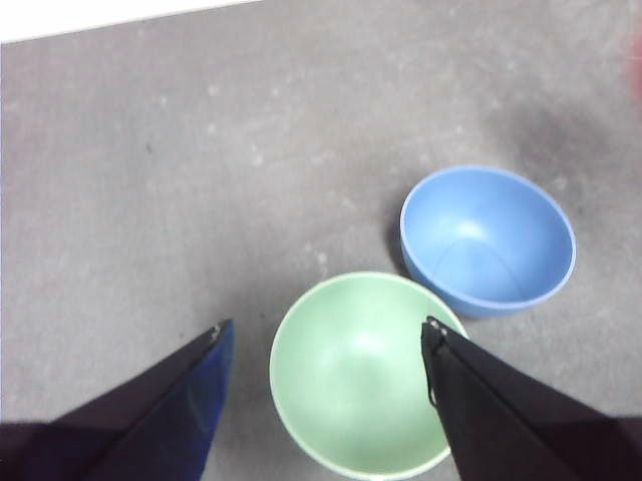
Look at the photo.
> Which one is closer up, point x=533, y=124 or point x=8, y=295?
Point x=8, y=295.
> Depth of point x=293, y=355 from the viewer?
36.0 centimeters.
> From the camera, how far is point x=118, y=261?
46.2 centimeters.
